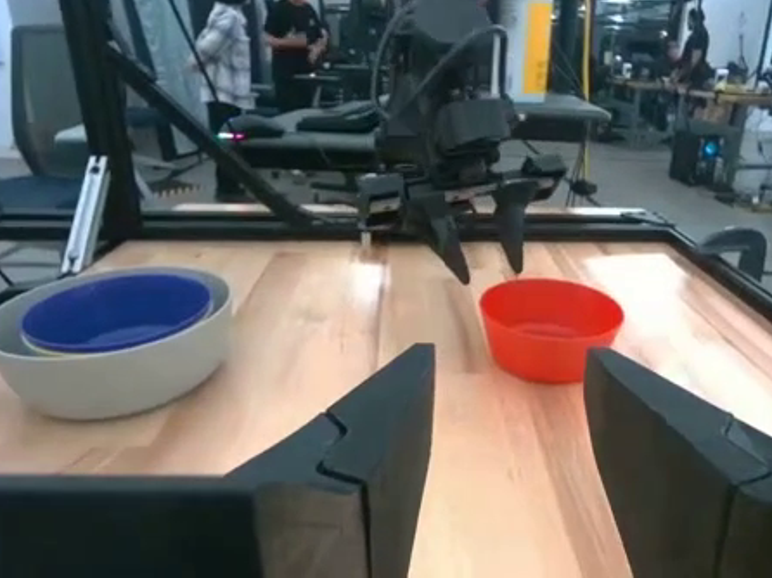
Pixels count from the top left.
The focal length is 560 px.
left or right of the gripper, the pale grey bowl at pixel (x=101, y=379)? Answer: left
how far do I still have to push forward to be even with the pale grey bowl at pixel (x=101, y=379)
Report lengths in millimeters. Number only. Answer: 225
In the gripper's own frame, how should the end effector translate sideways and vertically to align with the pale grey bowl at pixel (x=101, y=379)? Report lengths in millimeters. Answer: 254 left, 143 down
